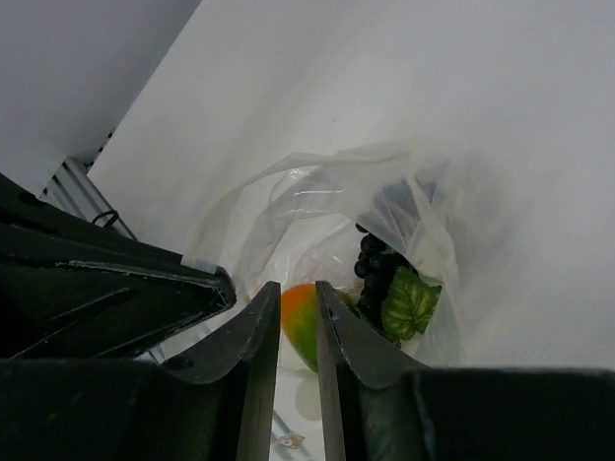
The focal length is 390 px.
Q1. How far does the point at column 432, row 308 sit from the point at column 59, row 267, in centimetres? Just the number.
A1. 24

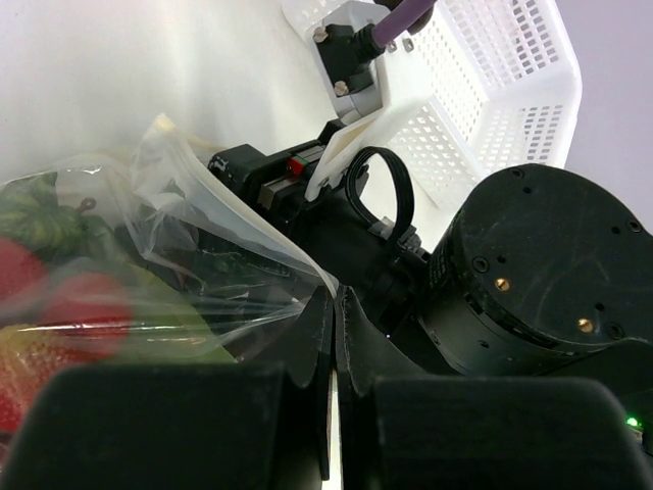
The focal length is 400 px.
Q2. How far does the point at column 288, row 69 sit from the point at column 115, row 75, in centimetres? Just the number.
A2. 14

